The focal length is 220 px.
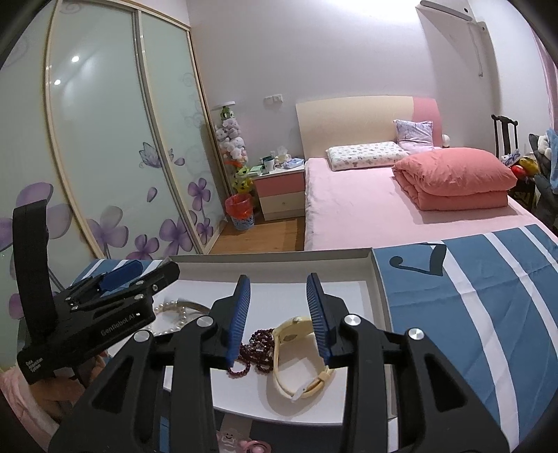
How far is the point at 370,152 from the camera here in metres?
1.547

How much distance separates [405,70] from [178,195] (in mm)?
2379

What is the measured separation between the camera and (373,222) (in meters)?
0.917

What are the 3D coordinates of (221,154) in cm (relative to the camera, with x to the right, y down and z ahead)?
(-56.5, -71.3, 202.2)

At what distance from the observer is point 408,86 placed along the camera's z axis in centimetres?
149.9

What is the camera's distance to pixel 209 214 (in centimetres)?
189.6

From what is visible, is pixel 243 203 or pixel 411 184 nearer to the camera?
pixel 411 184

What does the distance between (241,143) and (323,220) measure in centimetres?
130.5

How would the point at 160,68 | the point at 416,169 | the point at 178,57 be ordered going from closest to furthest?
1. the point at 416,169
2. the point at 160,68
3. the point at 178,57

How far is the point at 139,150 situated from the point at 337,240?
126.8 centimetres

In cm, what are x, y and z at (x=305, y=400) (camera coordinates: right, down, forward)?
(2.4, 15.2, 14.1)

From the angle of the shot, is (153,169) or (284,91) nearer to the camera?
(153,169)

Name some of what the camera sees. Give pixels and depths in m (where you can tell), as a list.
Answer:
- dark red bead bracelet (257, 345)
- striped cloth (470, 296)
- pearl bracelet (167, 307)
- cream watch (296, 352): 0.189 m
- shallow white tray (378, 278): 0.216 m

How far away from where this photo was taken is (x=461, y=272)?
0.211 meters

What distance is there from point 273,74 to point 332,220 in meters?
1.601

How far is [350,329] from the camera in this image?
0.071m

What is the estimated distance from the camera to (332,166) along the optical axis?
1.615 meters

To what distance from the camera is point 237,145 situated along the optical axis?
1.903m
